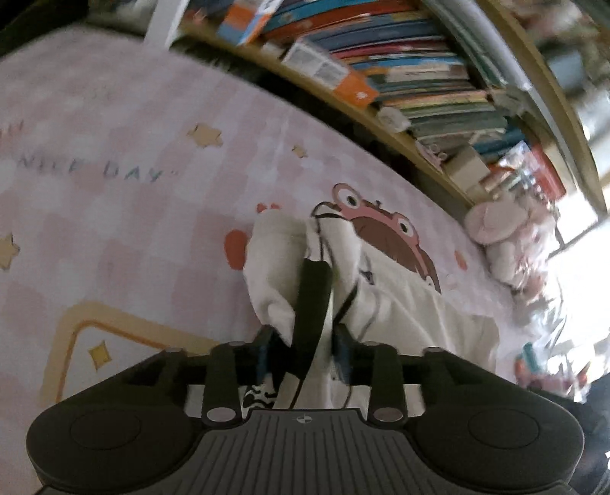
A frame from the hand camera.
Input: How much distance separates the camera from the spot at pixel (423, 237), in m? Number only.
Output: 0.375
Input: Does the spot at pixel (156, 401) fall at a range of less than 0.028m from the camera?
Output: No
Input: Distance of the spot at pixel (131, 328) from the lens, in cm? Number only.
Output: 13.9
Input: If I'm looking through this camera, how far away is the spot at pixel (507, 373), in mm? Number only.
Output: 363
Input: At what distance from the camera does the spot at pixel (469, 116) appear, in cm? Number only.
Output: 40.8
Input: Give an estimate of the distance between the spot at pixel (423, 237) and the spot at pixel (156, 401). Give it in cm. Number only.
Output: 38.2
